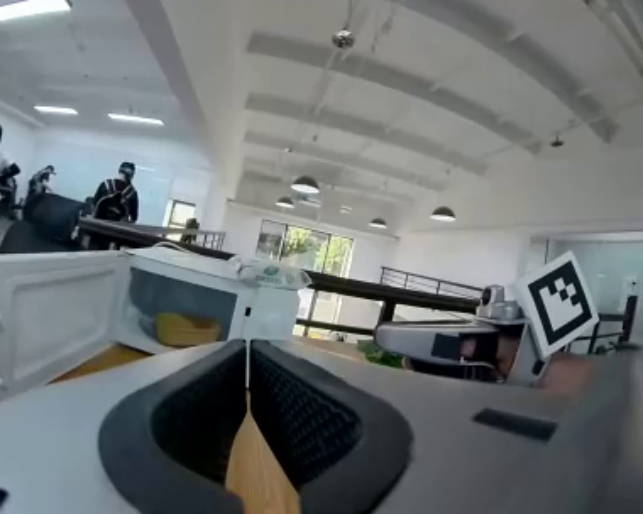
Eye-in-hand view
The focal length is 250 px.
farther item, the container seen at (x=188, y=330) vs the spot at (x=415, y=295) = spot at (x=415, y=295)
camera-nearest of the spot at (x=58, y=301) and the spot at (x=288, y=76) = spot at (x=58, y=301)
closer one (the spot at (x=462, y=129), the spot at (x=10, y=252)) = spot at (x=10, y=252)
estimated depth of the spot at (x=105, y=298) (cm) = 44.6
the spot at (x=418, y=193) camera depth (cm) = 649.0
